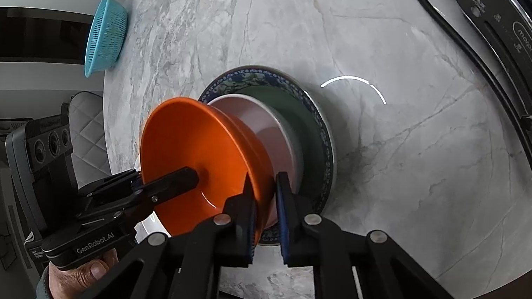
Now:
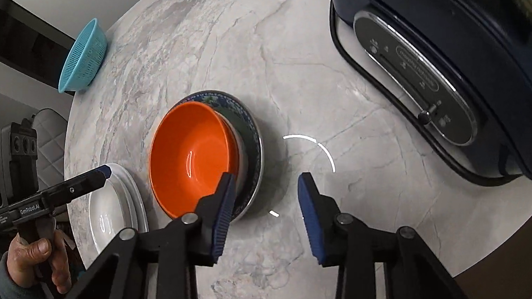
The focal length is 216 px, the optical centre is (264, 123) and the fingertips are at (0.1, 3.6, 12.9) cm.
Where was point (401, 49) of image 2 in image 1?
[522, 28]
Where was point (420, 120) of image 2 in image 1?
[524, 122]
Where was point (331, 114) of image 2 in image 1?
[415, 94]
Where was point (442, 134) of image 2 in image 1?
out of view
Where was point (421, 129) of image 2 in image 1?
[521, 133]
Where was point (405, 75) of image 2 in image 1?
[517, 62]
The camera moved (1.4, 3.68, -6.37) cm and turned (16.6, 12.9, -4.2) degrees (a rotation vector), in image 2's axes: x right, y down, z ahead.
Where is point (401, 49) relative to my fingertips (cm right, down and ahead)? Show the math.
In image 1: (522, 28)
Lens distortion: too large to triangulate
Depth ≈ 14.1 cm
Right of the camera ≈ 11.1 cm
Down from the camera ≈ -6.0 cm
Offset = (right, down, depth) - fingertips = (11.1, -6.0, 14.1) - (0.1, 3.6, 12.9) = (11.0, -9.6, 1.2) cm
Between the fingers? no
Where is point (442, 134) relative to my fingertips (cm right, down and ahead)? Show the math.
In image 1: out of view, so can't triangulate
Depth ≈ 14.6 cm
Right of the camera ≈ 16.2 cm
Down from the camera ≈ 1.0 cm
Offset = (right, down, depth) - fingertips = (16.2, 1.0, 14.6) - (0.1, 3.6, 12.9) = (16.1, -2.6, 1.7) cm
Between the fingers? no
